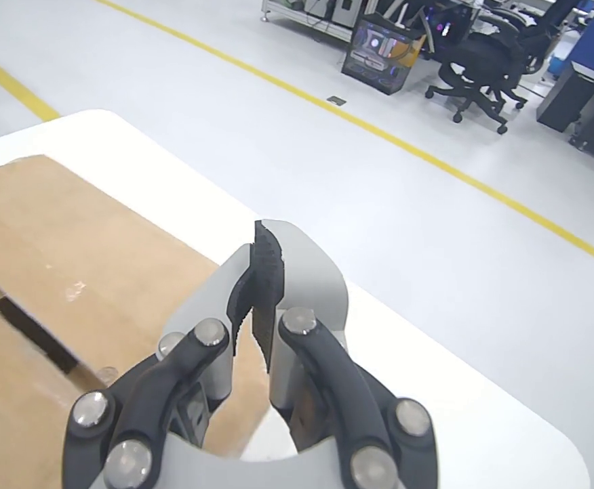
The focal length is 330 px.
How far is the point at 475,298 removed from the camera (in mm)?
1369

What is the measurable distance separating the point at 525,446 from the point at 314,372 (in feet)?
1.474

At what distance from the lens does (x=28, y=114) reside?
1.490 meters

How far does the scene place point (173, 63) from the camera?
2.189 metres

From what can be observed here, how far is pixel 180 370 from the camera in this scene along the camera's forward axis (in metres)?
0.072

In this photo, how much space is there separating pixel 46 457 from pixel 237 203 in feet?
1.412

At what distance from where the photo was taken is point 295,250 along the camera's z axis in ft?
0.357

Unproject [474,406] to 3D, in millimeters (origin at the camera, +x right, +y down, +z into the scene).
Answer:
(209, 195, 401)

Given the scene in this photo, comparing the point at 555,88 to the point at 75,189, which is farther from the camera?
the point at 555,88

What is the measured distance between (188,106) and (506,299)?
1.876 metres

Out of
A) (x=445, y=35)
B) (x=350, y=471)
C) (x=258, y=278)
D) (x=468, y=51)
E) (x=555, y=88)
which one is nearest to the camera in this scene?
(x=350, y=471)

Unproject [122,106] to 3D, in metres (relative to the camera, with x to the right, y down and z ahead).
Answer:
(-0.990, -0.772, 1.704)

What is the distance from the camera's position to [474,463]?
35.8 cm

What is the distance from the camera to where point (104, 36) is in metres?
2.271

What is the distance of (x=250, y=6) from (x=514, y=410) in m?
4.247

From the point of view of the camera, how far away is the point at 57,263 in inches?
8.49

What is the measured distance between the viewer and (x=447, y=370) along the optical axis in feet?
1.396

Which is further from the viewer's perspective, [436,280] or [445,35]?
[445,35]

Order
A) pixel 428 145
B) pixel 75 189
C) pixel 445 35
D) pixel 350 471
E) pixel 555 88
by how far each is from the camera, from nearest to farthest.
pixel 350 471 → pixel 75 189 → pixel 428 145 → pixel 555 88 → pixel 445 35

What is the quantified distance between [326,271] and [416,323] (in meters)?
1.218

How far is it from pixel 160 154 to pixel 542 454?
2.321 feet

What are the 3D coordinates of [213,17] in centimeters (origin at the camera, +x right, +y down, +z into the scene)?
(-81.7, -219.7, 301.9)

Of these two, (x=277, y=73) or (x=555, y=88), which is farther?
(x=555, y=88)
